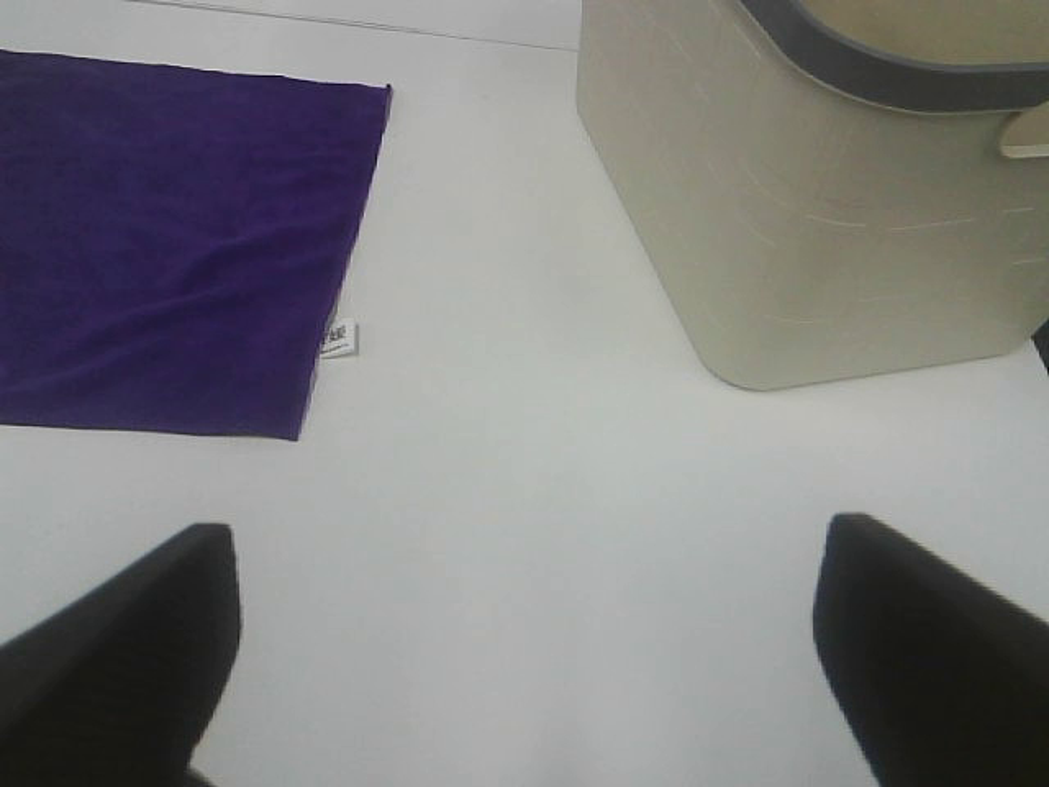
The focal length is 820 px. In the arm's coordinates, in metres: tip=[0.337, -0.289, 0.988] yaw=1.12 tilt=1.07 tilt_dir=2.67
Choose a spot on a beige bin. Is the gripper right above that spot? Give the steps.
Beige bin: at (820, 212)
Where the gripper would land: below the picture
Error right in the picture ≈ 0.134 m
Error up in the picture ≈ 0.221 m
Picture right, in the arm's axes = (cos(yaw), sin(yaw)) = (cos(1.12), sin(1.12)) = (0.436, 0.900)
Picture up, in the arm's axes = (-sin(yaw), cos(yaw)) = (-0.900, 0.436)
Move = error right × picture right + error up × picture up = 0.134 × (0.436, 0.900) + 0.221 × (-0.900, 0.436) = (-0.140, 0.217) m
Target = tip + move = (0.337, -0.289) + (-0.140, 0.217) = (0.197, -0.072) m
Length of the move = √((-0.140)² + 0.217²) = 0.258 m
Lined up (within 0.02 m)? 0.258 ≥ 0.02, so no
